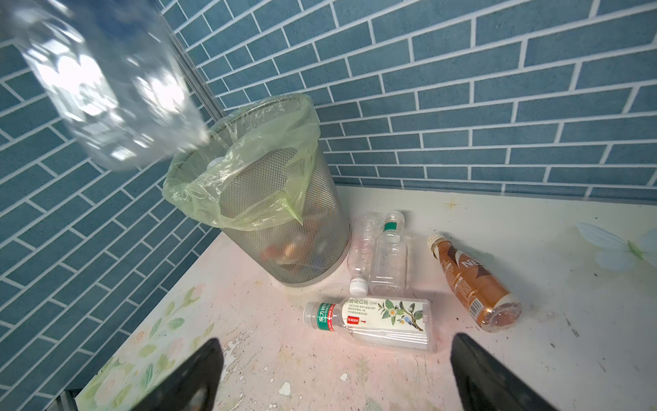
- is the brown plastic bottle at (493, 307) left or right of the white bottle at (386, 273) in this picture?
A: left
B: right
- B
- which direction does the green label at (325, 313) need to be dragged to reach the brown plastic bottle at (493, 307), right or left?
A: left
B: right
- B
- Quick check: is the brown plastic bottle at (493, 307) more than 0.087 m wide?
A: Yes
B: No
- B
